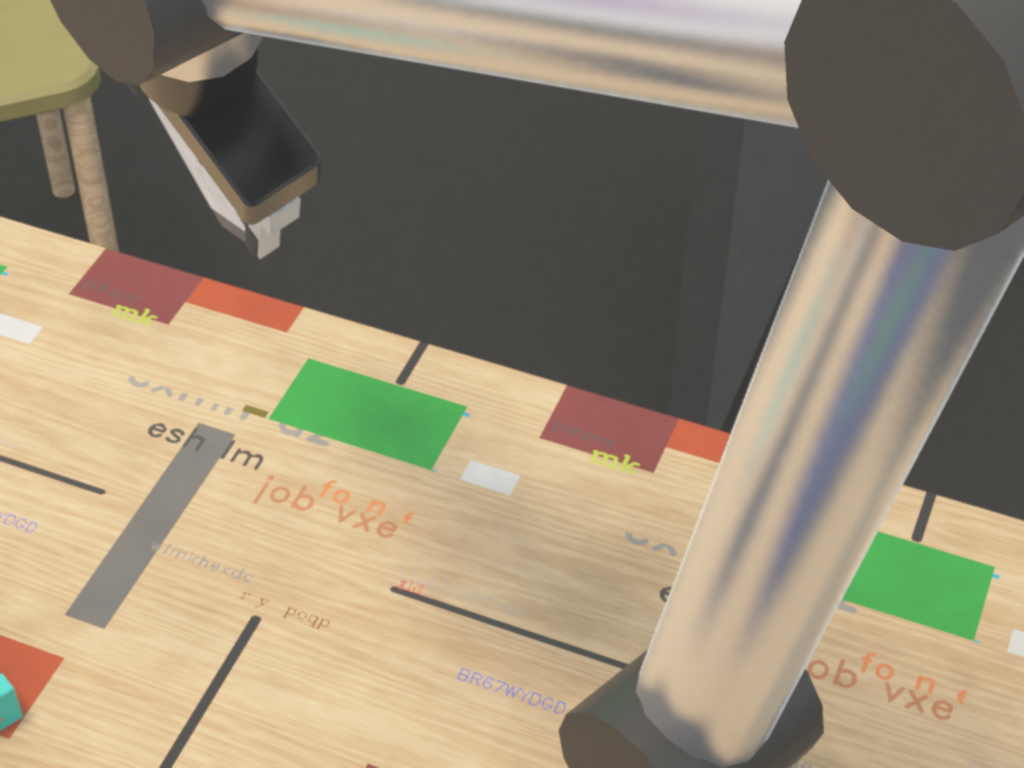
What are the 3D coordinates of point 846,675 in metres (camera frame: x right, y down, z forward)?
(0.189, 0.165, 1.086)

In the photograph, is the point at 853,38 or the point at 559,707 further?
the point at 559,707

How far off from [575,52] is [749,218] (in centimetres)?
135.0

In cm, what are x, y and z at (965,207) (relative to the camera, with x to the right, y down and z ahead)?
(12.7, -4.9, 53.8)

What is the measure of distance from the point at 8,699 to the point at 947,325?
0.62 meters

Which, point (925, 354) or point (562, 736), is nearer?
point (925, 354)

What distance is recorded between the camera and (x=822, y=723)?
3.020 feet

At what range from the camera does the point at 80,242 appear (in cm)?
132.7

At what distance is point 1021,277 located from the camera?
2.37m

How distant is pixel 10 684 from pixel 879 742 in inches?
18.71

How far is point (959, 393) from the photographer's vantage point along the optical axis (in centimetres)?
223.1

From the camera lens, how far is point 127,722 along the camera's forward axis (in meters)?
1.06

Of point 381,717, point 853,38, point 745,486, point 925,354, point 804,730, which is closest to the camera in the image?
point 853,38

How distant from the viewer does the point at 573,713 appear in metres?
0.90

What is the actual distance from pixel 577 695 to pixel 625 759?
192 millimetres

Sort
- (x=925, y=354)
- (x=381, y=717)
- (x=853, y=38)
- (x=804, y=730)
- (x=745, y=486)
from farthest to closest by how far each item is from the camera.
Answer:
(x=381, y=717)
(x=804, y=730)
(x=745, y=486)
(x=925, y=354)
(x=853, y=38)

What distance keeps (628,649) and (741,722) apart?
0.26 meters

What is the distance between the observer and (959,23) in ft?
1.66

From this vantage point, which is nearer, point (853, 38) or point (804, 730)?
point (853, 38)

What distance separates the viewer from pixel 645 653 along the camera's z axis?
92.8 cm

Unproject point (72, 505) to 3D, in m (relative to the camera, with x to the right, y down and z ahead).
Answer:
(-0.267, 0.074, 1.165)

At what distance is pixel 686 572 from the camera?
0.80m

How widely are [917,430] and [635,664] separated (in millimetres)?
287
